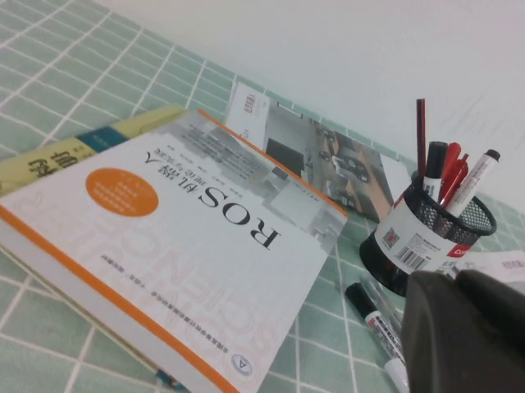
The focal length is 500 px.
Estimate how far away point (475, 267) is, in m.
0.614
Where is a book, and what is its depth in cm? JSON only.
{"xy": [166, 233], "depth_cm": 34.8}
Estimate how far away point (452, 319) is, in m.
0.087
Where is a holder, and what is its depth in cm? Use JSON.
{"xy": [420, 237], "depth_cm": 46.4}
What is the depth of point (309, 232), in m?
0.436
